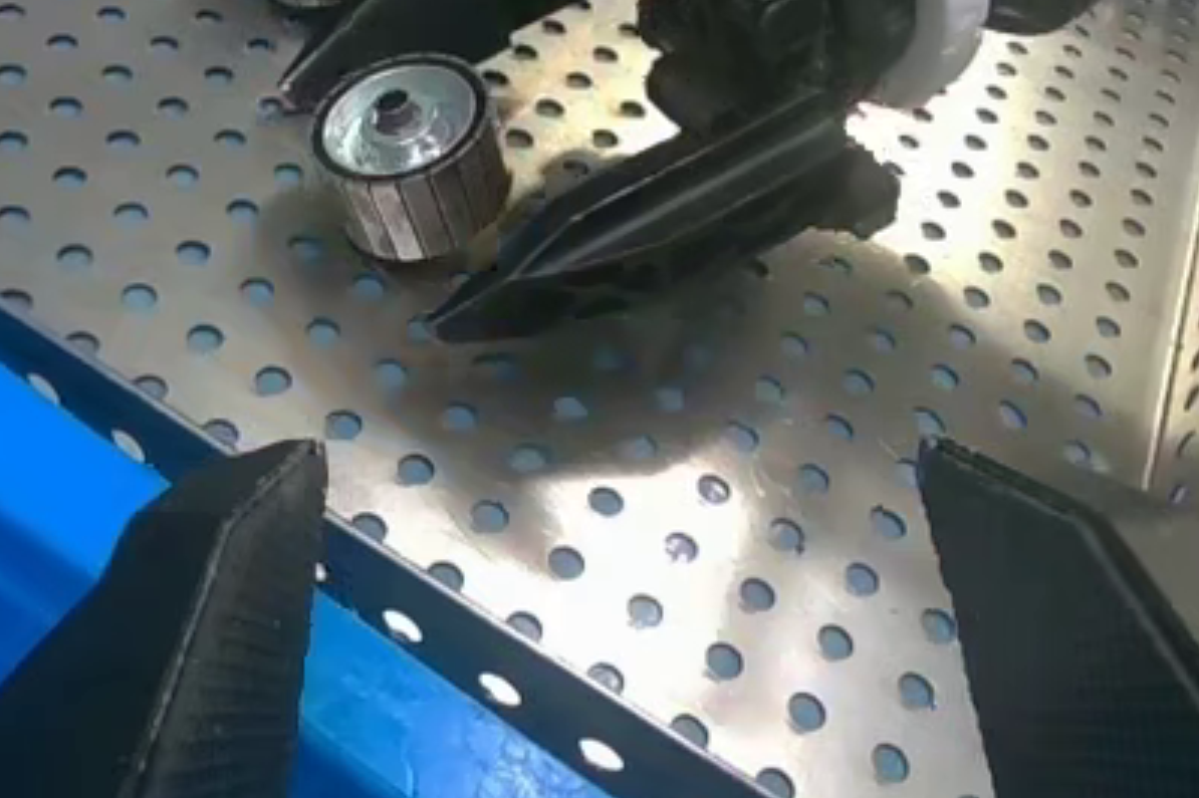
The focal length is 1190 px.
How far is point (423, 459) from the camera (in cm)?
20.8
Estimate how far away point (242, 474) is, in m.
0.096
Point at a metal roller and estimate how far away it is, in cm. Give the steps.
Pixel: (408, 134)
Opposite edges: (376, 67), (455, 249)
Size in pixels = √((455 - 376)² + (249 - 67)²) = 198 px
Physical size ≈ 4.0 cm
Depth = focal length · physical size / size in pixels = 1190 · 4.0 / 198 = 24.0 cm
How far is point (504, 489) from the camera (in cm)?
20.7
